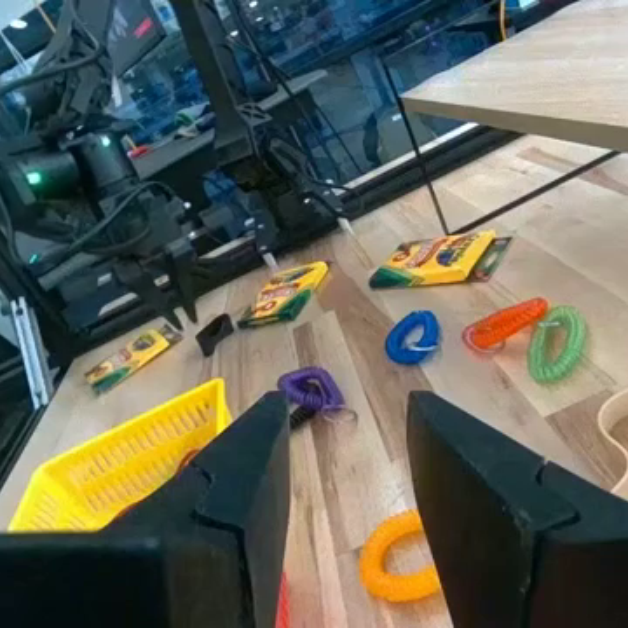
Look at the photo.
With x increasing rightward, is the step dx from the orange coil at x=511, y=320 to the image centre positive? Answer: no
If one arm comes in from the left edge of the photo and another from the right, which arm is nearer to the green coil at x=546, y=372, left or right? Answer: right
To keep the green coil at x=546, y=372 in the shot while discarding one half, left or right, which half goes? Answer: left
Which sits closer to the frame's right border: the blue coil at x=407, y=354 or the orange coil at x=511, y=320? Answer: the orange coil
